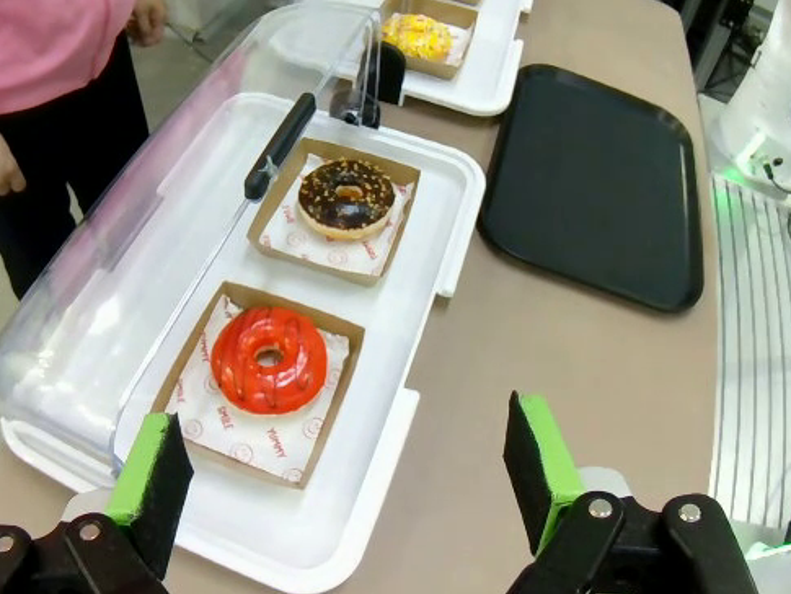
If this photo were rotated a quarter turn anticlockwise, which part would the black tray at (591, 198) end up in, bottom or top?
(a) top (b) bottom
a
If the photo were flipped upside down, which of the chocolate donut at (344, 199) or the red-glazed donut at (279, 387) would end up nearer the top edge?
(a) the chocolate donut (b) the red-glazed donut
b
